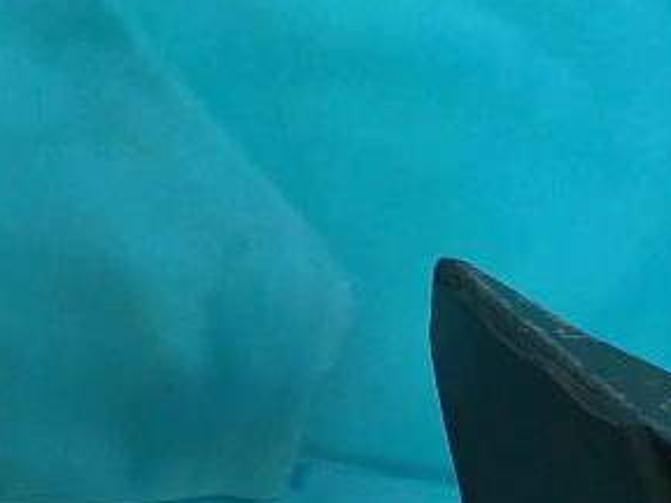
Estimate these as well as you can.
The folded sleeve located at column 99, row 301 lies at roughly 0.18 m from the camera.
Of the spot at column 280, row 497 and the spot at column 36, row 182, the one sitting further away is the spot at column 280, row 497.
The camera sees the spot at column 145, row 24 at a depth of 0.18 m.
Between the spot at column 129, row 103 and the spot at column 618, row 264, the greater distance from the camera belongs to the spot at column 618, row 264.
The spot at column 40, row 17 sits 0.17 m from the camera.
